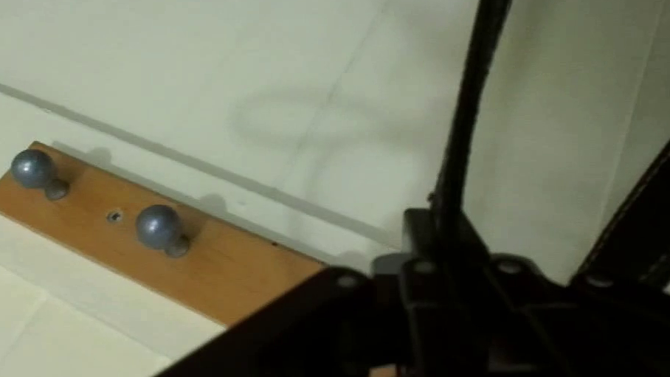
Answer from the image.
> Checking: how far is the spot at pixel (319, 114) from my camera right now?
32.4 centimeters
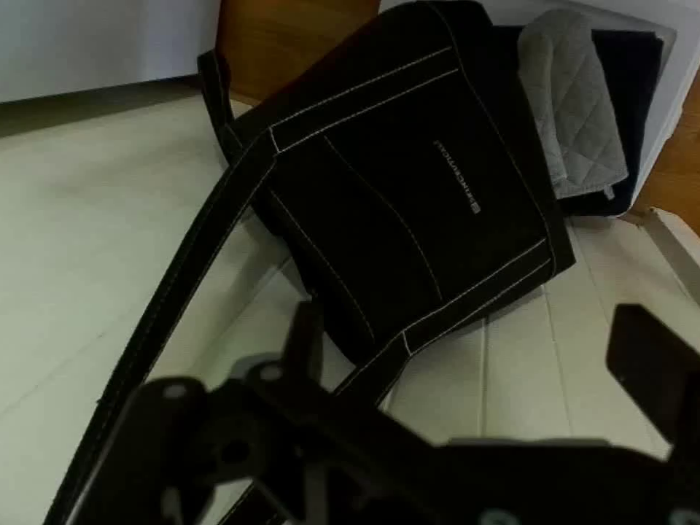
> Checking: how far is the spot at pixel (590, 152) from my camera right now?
90.3 centimeters
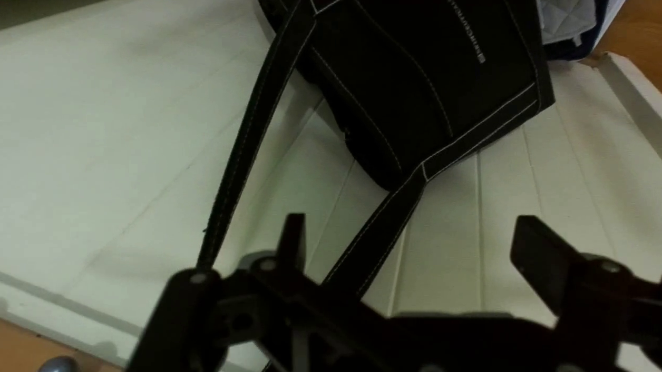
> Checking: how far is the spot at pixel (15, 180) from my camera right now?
36.2 centimeters
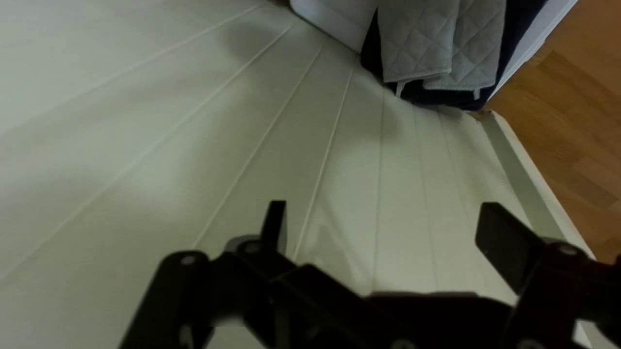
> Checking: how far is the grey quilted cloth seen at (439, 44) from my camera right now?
72.4 centimeters
